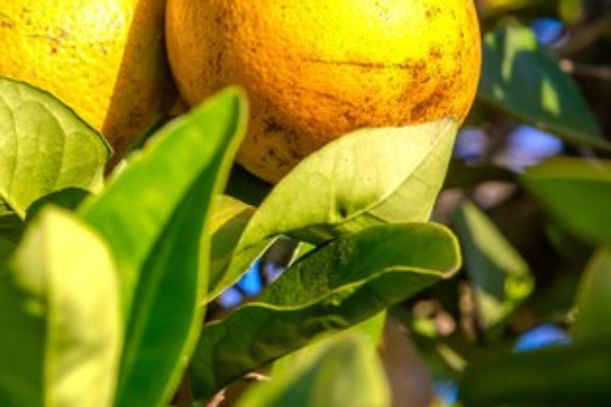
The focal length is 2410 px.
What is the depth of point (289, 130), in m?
0.64
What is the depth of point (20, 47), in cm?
64.0
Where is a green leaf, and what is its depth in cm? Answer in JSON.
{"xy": [161, 252], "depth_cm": 50.0}
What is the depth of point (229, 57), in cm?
63.3
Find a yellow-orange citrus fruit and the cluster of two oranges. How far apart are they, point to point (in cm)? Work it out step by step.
Yellow-orange citrus fruit: at (322, 24), depth ~ 62.4 cm
Cluster of two oranges: at (218, 22), depth ~ 63.4 cm
Difference in the image plane ~ 2.7 cm
Depth difference = 63.4 - 62.4 = 1.0 cm
Total distance = sqrt(difference in the image plane**2 + depth difference**2) = sqrt(2.7**2 + 1.0**2) = 2.9 cm
